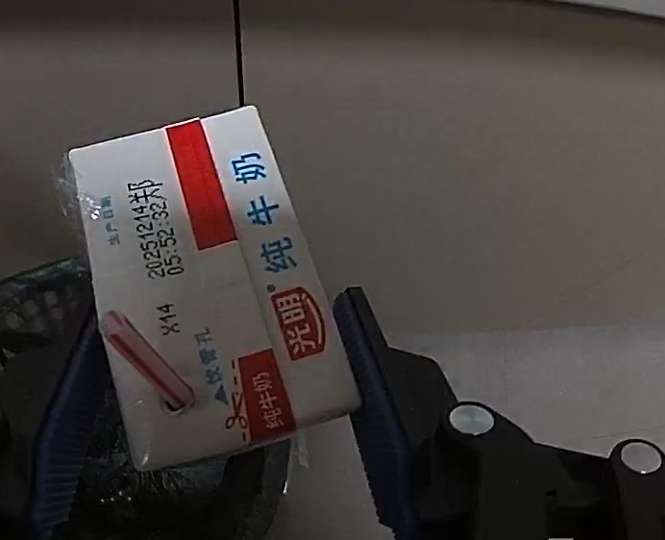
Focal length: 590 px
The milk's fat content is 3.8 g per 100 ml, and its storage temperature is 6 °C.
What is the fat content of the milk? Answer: 3.8 g per 100 ml
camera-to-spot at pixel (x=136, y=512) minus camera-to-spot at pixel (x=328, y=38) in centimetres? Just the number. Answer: 33.4
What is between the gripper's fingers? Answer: A white carton of milk with red and blue Chinese printing is between the fingers.
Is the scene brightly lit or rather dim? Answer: The scene is rather dim, with dull, muted lighting.
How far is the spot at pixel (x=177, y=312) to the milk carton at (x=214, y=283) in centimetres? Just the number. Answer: 0.8
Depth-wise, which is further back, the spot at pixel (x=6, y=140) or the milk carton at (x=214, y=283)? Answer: spot at pixel (x=6, y=140)
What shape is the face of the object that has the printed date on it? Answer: It is roughly rectangular.
